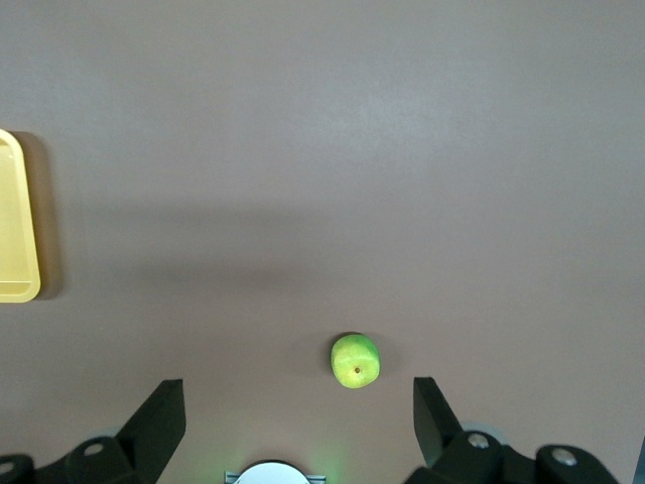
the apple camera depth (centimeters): 59.9
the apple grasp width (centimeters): 7.5
